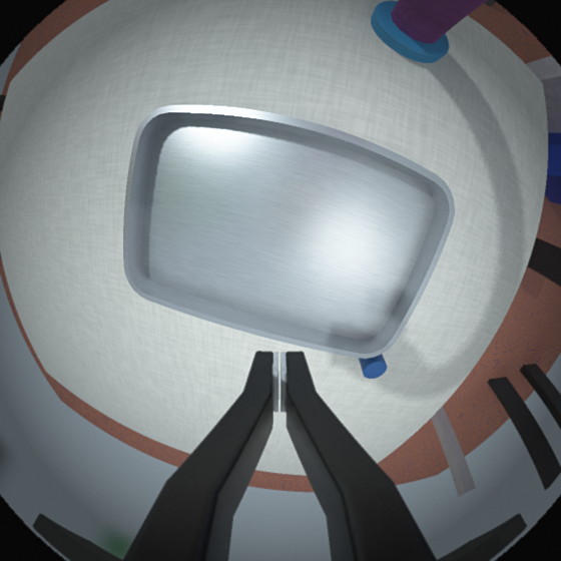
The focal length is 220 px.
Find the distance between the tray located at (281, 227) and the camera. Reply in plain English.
Measured from the camera, the tray located at (281, 227) is 7.9 inches away.

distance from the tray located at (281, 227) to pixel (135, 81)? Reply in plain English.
Taking depth into account, the tray located at (281, 227) and pixel (135, 81) are 10.2 inches apart.

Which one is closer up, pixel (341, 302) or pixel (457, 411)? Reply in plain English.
In the depth comparison of pixel (341, 302) and pixel (457, 411), the closer one is pixel (341, 302).

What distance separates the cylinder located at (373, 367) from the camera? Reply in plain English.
Looking through the camera, the cylinder located at (373, 367) is about 8.8 inches away.

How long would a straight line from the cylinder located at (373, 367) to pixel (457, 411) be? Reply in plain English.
Pixel (457, 411) lies at a distance from the cylinder located at (373, 367) of about 98.6 inches.

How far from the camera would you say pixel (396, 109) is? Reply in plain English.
The camera sees pixel (396, 109) at a depth of 5.7 inches.

